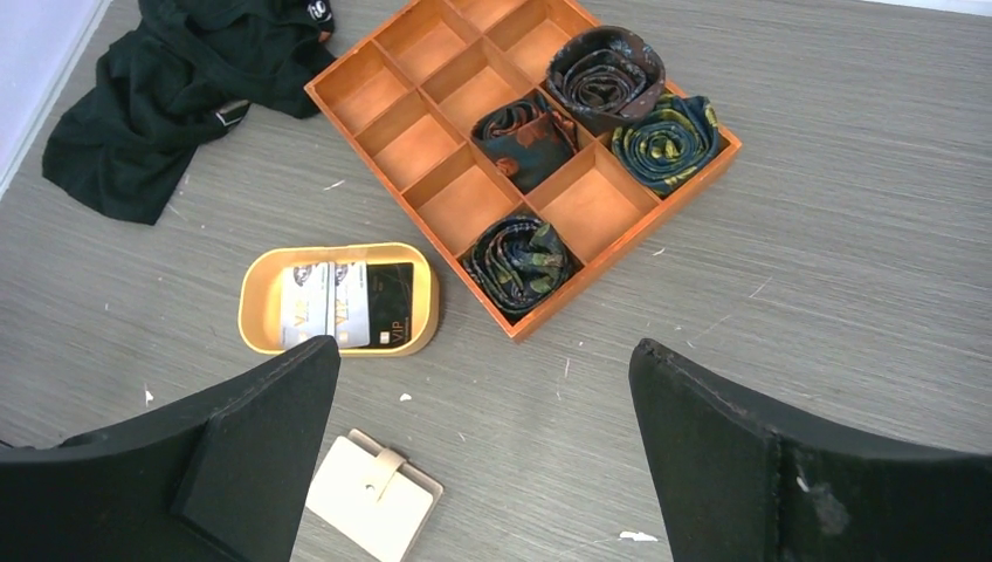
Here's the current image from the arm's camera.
Does reaching the tan wallet seen at (373, 497) mean moving the hand left or right? Reply in plain English. -> Left, no doubt.
What is the depth gap between the gripper fingertips and the tan wallet seen at (373, 497), along the approach direction only (centimeters)? No need to be exact. Reply in plain English. -> That'd be 6 centimeters.
